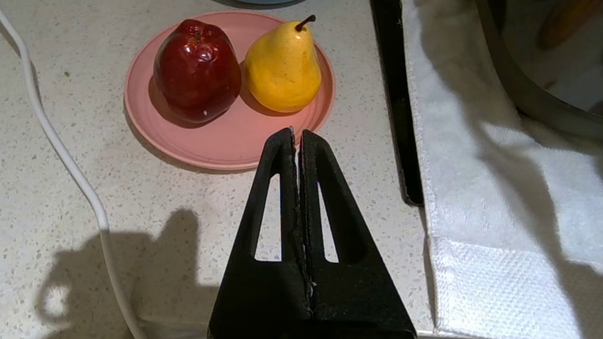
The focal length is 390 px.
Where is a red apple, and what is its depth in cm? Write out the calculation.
Position in the image: (198, 77)
Endpoints: (173, 31), (223, 112)
Apparent size = sqrt((223 - 173)^2 + (112 - 31)^2) = 95 px
True size ≈ 8.0 cm
Depth = focal length * true size / apparent size = 390 * 8.0 / 95 = 32.8 cm
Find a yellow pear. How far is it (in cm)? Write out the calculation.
Position in the image: (284, 76)
Endpoints: (277, 26), (287, 112)
Apparent size = sqrt((287 - 277)^2 + (112 - 26)^2) = 87 px
True size ≈ 7.8 cm
Depth = focal length * true size / apparent size = 390 * 7.8 / 87 = 35.0 cm
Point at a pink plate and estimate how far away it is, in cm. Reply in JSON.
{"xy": [219, 145], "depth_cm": 35.9}
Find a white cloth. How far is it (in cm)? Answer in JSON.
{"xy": [532, 190], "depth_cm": 33.3}
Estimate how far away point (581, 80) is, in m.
0.30
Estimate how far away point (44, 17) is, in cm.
45.3
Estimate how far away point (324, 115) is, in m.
0.35
